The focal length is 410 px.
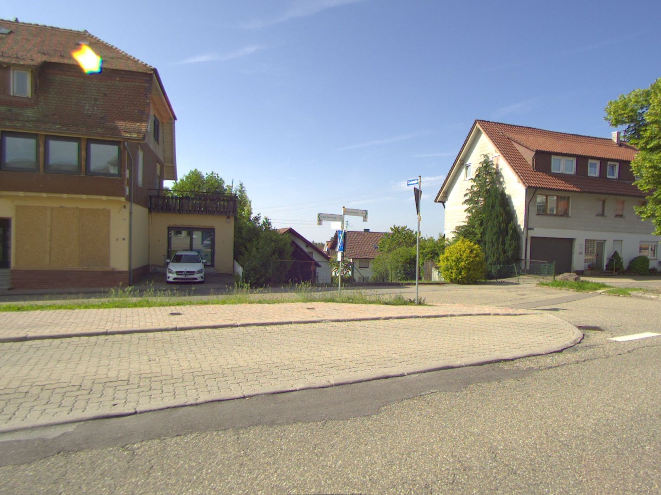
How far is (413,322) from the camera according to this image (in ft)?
26.6

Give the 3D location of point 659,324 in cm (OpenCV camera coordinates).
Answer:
(736, 166, 904)

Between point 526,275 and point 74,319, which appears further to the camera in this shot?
point 526,275

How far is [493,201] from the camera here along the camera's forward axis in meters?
27.6

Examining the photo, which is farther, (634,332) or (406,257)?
(406,257)

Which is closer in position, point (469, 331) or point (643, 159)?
point (469, 331)

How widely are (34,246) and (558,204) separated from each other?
30.8 metres

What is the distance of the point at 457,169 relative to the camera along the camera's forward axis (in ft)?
110

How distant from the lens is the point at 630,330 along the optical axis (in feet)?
27.4

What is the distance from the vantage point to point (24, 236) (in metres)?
18.3

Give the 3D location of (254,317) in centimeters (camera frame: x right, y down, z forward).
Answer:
(-137, 123, 737)

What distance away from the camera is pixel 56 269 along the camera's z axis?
18531 mm

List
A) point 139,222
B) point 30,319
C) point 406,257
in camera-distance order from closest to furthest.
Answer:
point 30,319 < point 139,222 < point 406,257

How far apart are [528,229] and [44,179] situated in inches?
1074

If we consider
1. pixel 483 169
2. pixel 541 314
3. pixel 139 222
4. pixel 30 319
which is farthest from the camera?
pixel 483 169

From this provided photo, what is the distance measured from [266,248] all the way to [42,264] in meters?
10.0

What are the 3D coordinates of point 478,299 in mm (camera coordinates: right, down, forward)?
(5301, 1787, 14572)

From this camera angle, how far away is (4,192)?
18.0 m

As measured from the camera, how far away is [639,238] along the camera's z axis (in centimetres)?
3017

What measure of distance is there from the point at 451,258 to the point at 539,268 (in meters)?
6.20

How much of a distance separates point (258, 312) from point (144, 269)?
17.2 metres

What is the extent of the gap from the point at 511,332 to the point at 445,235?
26063 millimetres

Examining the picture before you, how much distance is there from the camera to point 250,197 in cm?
4106
